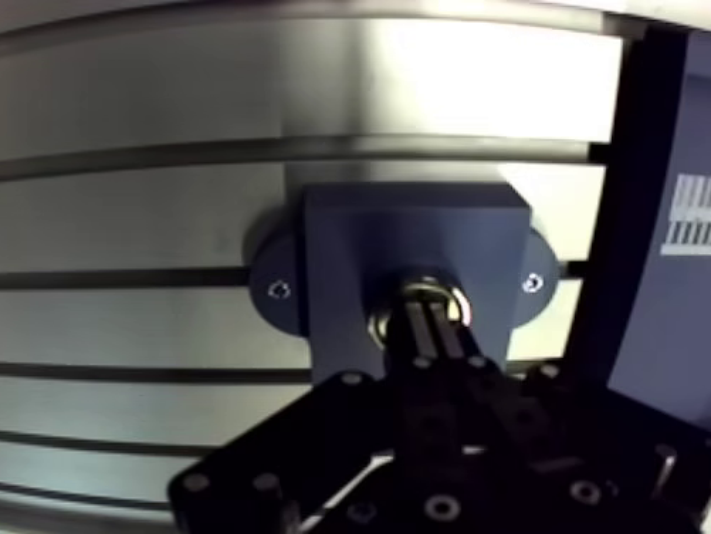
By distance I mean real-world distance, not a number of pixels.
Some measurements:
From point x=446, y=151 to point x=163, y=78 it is 10.3 cm.
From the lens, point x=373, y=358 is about 19.6 cm away.
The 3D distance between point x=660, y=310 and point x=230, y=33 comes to 21.0 cm.
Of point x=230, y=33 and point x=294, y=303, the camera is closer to point x=230, y=33.
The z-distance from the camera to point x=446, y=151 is 19.3 cm.
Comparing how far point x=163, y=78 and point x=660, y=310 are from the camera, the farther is point x=660, y=310.
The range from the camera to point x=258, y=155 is 19.0 cm.
